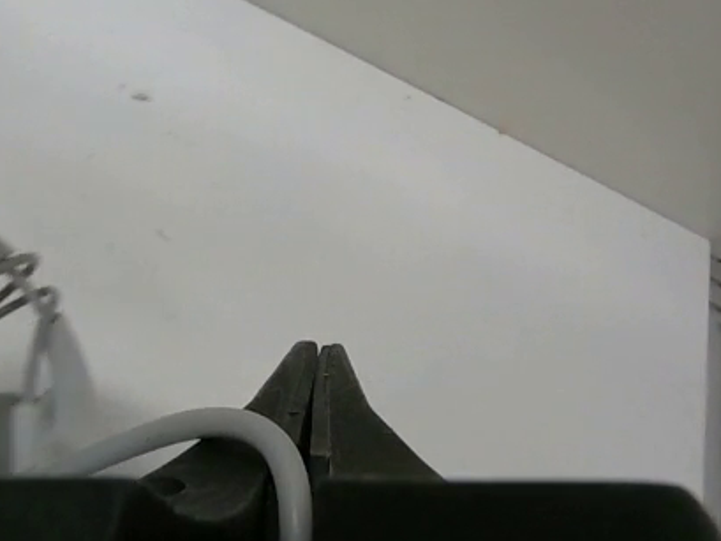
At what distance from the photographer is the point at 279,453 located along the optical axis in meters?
0.085

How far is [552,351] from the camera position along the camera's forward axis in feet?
1.806

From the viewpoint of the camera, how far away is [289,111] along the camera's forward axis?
56.2 centimetres

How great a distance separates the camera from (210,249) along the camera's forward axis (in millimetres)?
484

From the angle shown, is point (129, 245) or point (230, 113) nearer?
point (129, 245)

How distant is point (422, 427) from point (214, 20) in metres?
0.371

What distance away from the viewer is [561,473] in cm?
50.6

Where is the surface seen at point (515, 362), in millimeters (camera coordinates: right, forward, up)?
(118, 533, -70)

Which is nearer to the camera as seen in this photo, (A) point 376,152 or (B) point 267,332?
(B) point 267,332

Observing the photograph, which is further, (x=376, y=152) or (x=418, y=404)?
(x=376, y=152)

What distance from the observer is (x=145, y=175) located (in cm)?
49.2

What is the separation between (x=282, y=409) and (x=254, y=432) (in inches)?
0.41

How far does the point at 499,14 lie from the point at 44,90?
347 millimetres

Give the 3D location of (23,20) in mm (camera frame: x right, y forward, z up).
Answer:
(-254, 512, 189)

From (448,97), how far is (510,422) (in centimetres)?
29.0

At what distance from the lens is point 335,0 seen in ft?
1.879

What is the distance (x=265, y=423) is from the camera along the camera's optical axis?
0.095 m

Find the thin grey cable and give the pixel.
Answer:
[228, 427]
